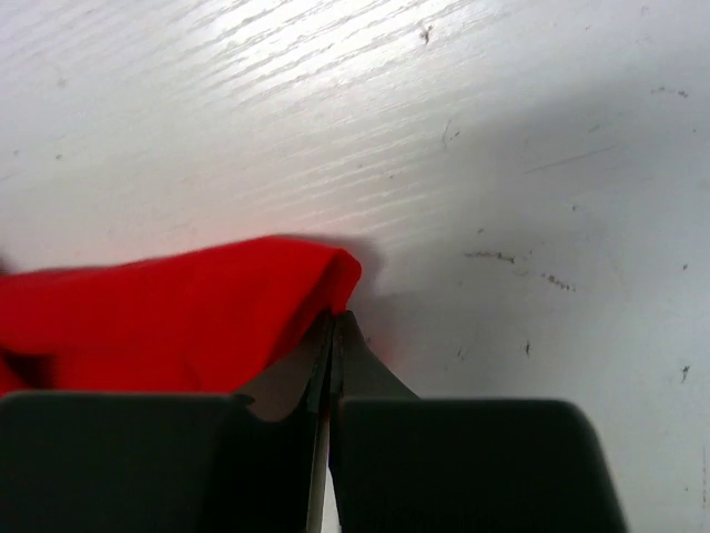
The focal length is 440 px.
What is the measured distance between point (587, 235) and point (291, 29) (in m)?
0.10

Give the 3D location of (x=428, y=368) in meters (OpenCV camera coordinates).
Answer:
(0.027, 0.034, 0.157)

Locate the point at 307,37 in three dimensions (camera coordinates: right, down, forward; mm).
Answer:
(-13, -66, 121)

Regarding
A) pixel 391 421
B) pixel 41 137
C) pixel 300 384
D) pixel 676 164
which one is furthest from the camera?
pixel 41 137

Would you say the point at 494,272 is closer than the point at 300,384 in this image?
No

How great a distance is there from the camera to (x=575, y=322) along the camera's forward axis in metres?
0.14

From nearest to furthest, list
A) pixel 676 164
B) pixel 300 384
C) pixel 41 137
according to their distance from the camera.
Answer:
1. pixel 300 384
2. pixel 676 164
3. pixel 41 137

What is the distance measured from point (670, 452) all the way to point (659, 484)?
1.6 cm

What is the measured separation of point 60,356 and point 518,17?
0.19m

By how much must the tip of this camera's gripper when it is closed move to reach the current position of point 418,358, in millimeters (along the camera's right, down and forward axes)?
(29, 14, 7)

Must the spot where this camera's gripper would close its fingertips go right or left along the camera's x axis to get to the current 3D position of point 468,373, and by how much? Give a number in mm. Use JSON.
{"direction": "right", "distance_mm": 47}

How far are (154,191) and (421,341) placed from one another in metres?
0.10

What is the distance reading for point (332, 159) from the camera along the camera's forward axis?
0.13m

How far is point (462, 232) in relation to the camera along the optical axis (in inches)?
5.36

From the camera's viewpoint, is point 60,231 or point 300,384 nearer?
point 300,384

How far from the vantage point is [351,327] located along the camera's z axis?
12.5 centimetres

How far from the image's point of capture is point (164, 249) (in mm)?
156

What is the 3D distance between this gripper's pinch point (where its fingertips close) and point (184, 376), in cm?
5.7

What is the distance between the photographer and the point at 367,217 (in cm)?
13.9

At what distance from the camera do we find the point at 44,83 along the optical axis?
138mm

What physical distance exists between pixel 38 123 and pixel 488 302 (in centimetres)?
16.2

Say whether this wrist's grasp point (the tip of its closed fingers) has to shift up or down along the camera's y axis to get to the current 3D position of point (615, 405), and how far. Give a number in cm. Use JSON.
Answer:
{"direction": "down", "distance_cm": 3.0}

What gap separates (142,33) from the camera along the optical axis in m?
0.13

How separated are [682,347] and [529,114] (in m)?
0.09

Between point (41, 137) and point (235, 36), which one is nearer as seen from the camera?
point (235, 36)

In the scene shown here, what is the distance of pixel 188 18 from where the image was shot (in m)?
0.12

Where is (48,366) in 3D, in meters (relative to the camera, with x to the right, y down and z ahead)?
(-0.117, 0.036, 0.163)
